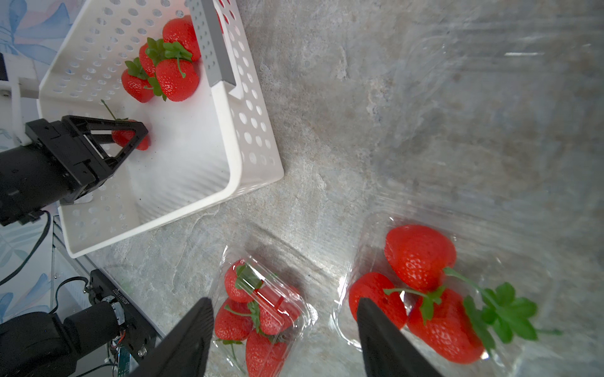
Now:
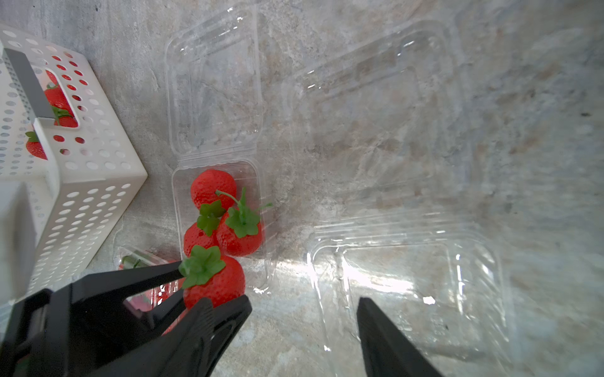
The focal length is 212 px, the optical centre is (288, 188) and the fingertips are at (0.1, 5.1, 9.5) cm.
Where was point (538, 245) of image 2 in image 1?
out of view
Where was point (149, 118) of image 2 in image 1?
[311, 109]
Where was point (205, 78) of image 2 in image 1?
[442, 96]
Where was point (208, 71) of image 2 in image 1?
[452, 90]
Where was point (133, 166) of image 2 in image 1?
[276, 162]
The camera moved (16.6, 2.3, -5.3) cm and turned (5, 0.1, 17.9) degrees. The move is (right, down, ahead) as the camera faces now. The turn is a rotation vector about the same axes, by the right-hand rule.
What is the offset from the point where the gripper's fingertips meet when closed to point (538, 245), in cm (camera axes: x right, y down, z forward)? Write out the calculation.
In image 1: out of view, so can't triangulate
Depth ≈ 12.0 cm
Right of the camera ≈ 14.2 cm
Down from the camera ≈ 3.0 cm
From the fingertips = (right, down, depth) - fingertips = (14.2, 3.0, 12.0) - (0.1, 5.1, 9.5) = (14.1, -2.1, 2.5) cm
Would the fingertips close on that exact spot? no
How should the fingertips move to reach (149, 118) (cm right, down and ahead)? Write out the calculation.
In image 1: (311, 109)
Lens distortion: small
Corrected for the turn = (311, 109) rotated by (-5, -0.1, -17.9) degrees = (288, 126)
Parallax in x = 288 - 149 = 139 px
Pixels from centre = 288 - 288 = 0 px
Depth = (focal length × move right - pixels from centre × move ahead) / parallax = (212 × 16.6 - 0 × (-5.3)) / 139 = (3519.2 - 0) / 139 = 3519.2 / 139 = 25.3 cm
Right of the camera ≈ -16.6 cm
Down from the camera ≈ -7.8 cm
From the fingertips = (right, down, depth) - fingertips = (-16.6, -7.8, 25.3) - (0.1, 5.1, 9.5) = (-16.7, -12.9, 15.8) cm
Would the fingertips close on that exact spot? no
